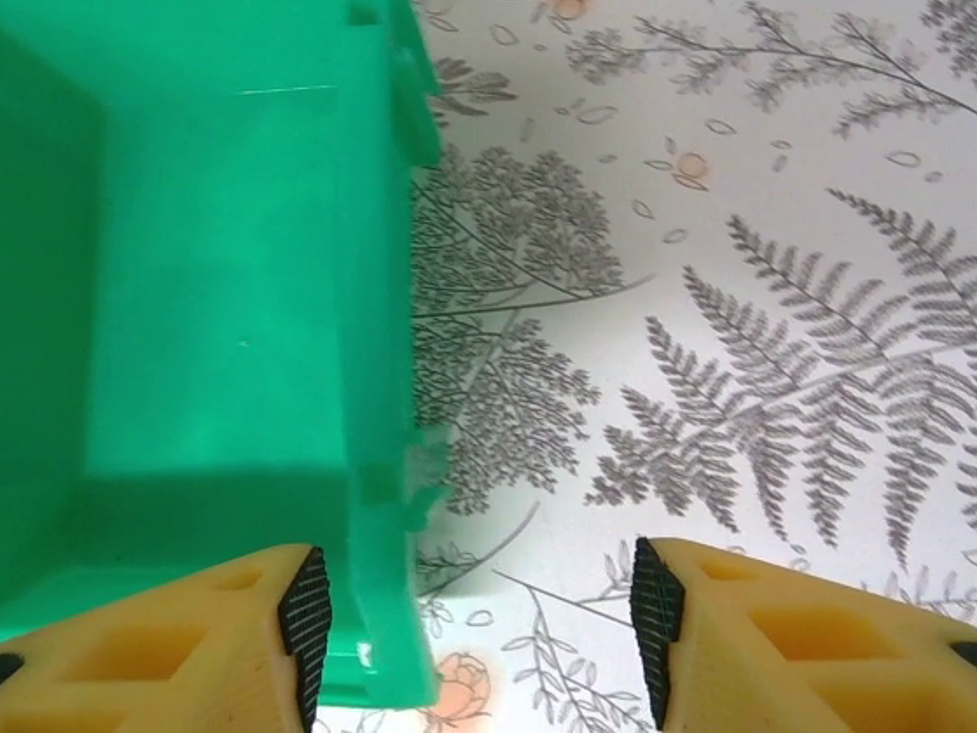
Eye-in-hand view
Question: how do i move the hand so it points straight at the green container near (x=170, y=125), left/right and up/down
Tell me briefly.
Answer: 9.5 cm to the left and 3.5 cm up, then it's aligned.

Question: How far forward, along the gripper's axis, is the green container near (x=170, y=125) from the tips of the jaws? Tell me briefly.
Answer: 15.1 cm.

